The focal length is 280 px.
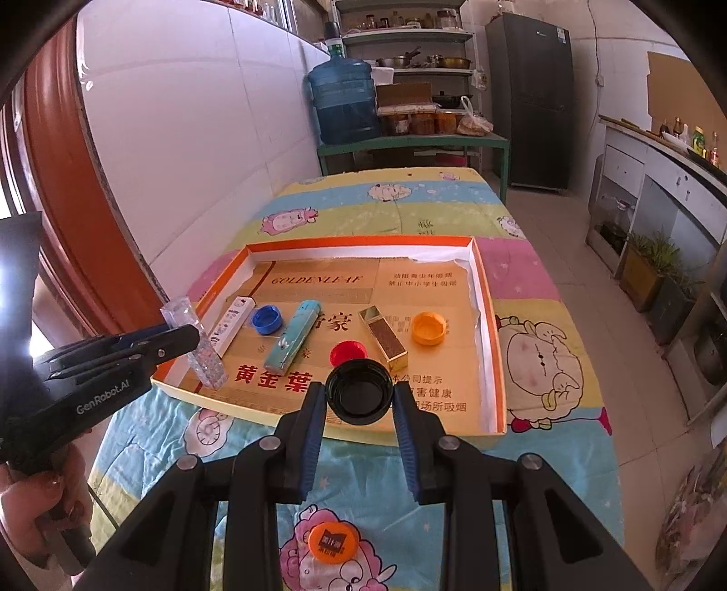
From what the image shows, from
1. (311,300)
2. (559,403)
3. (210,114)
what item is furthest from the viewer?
(210,114)

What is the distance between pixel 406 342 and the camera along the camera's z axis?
9.43 inches

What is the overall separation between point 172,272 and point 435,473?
0.42 metres

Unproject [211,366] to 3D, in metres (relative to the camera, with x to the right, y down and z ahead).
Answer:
(-0.118, 0.039, 0.196)

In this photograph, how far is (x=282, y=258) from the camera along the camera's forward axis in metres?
0.36

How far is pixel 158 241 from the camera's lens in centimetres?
30.9

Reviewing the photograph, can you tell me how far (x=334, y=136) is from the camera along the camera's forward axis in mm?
1003

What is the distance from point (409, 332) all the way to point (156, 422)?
26.6cm

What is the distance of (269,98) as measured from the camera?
0.57m

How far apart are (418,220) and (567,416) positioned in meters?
0.34

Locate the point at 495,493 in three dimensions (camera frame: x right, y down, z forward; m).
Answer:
(0.040, 0.052, 0.063)

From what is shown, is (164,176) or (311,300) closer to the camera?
(311,300)

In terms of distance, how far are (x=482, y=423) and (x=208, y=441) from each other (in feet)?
0.72

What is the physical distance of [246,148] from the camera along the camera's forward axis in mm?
512

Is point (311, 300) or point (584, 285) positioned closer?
point (311, 300)

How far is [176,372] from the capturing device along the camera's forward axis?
23.8 cm

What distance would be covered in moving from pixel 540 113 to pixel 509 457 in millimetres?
2296

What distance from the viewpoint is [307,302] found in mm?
274

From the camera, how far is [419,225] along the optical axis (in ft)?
1.30

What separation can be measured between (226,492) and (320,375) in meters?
0.17

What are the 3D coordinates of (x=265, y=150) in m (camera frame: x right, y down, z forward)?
(-0.246, -0.430, 0.595)

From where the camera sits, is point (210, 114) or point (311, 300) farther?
point (210, 114)

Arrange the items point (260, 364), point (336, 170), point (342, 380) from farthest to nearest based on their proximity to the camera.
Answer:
point (336, 170) > point (260, 364) > point (342, 380)
